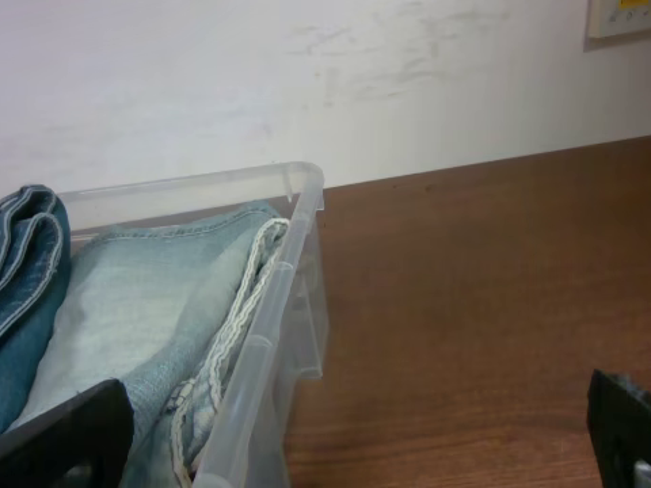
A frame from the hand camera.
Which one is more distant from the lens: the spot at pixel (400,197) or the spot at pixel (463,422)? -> The spot at pixel (400,197).
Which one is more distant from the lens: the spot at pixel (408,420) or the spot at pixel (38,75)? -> The spot at pixel (38,75).
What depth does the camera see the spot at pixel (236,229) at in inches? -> 11.8 inches.
